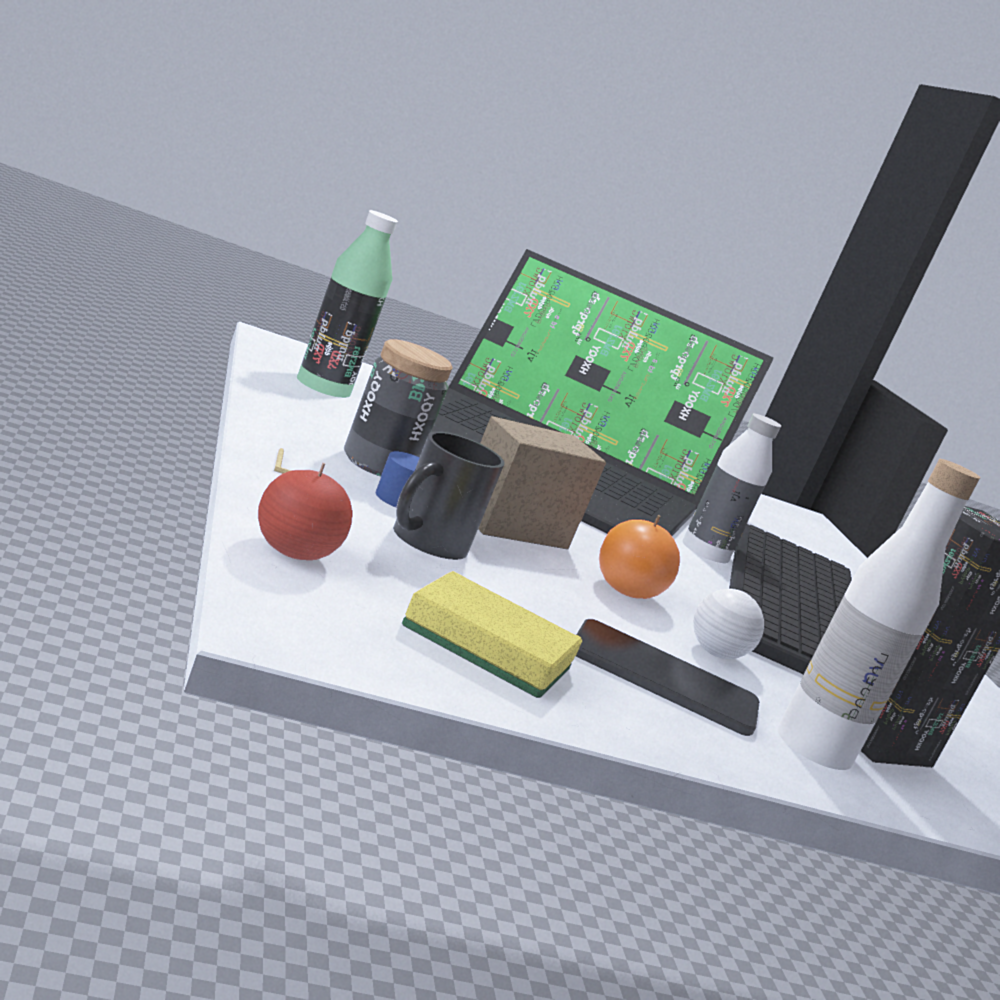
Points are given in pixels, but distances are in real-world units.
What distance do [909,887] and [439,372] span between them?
5.552 feet

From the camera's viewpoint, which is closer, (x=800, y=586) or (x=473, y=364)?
(x=800, y=586)

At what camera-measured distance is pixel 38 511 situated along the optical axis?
2444mm

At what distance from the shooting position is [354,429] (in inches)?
45.25

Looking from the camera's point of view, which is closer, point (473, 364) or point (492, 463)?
point (492, 463)

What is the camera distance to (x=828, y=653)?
3.024ft

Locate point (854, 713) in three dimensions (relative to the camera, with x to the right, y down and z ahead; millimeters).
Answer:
(252, 152, 915)

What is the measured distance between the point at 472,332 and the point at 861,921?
3814 mm

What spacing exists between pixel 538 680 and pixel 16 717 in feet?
3.992

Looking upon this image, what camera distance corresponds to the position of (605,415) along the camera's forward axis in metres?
1.468

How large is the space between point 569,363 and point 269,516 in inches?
26.32

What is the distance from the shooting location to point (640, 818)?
2227 millimetres

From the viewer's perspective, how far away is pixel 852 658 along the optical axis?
907 mm

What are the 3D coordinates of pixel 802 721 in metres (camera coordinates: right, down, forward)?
(0.219, 0.160, 0.932)

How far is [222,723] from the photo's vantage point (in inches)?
79.02

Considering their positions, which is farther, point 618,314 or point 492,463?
point 618,314

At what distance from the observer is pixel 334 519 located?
89.0 cm
